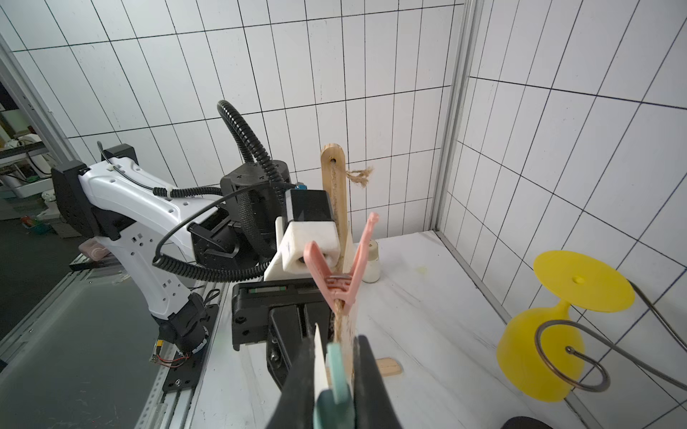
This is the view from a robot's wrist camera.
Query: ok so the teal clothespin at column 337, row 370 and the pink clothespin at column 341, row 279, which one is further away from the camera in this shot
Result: pink clothespin
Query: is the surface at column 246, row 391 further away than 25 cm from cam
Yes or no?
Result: Yes
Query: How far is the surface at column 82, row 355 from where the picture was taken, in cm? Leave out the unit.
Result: 59.2
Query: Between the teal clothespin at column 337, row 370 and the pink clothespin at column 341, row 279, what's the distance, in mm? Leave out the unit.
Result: 53
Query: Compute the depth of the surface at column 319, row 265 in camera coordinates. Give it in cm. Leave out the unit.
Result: 12.4
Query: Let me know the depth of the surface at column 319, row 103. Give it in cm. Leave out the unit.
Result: 64.0
